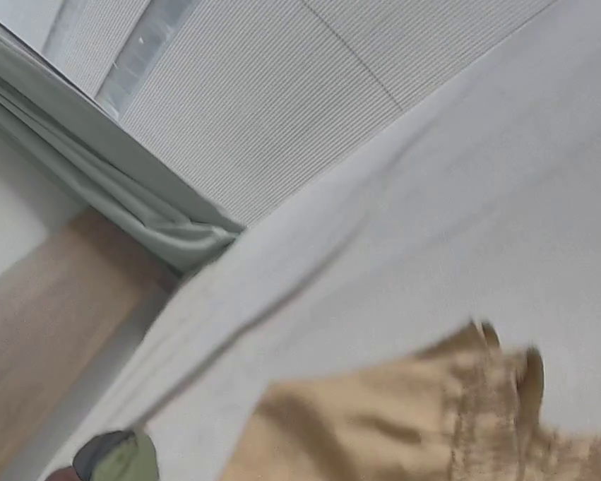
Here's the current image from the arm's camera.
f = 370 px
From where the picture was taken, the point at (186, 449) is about 14.8 inches away.
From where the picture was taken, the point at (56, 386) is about 31.3 inches away.
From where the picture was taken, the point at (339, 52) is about 40.1 inches away.
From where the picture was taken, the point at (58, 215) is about 45.4 inches away.
